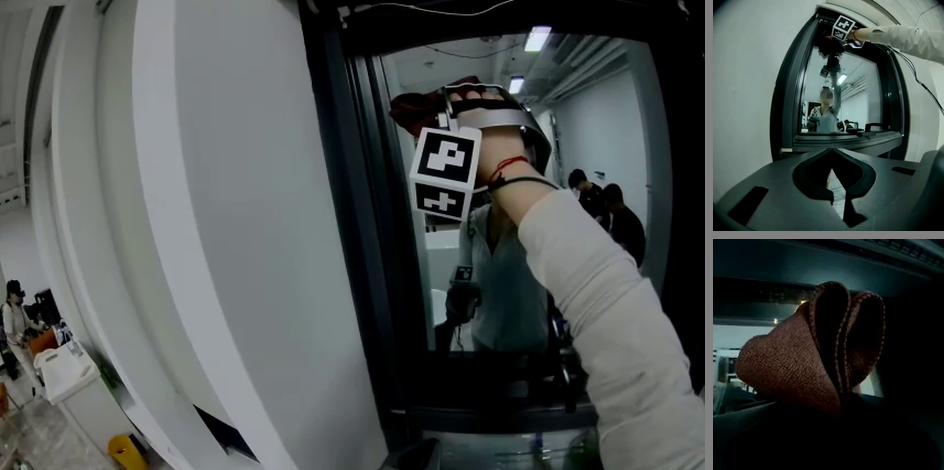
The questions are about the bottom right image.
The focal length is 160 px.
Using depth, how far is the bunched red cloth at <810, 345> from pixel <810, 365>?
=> It's about 1.2cm.
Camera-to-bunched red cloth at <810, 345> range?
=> The bunched red cloth at <810, 345> sits about 9.5cm away.
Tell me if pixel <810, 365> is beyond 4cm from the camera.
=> Yes.
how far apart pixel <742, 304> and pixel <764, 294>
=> 3.7cm or so.
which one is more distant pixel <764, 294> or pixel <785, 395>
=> That would be pixel <764, 294>.
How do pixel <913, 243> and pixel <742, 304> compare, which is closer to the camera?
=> Pixel <913, 243> is closer.
